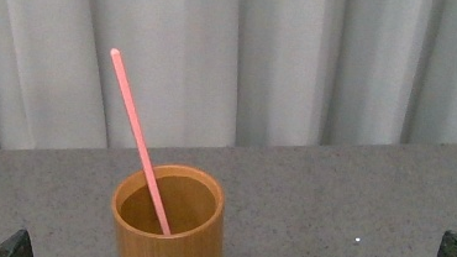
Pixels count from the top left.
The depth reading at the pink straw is 36.4 centimeters.
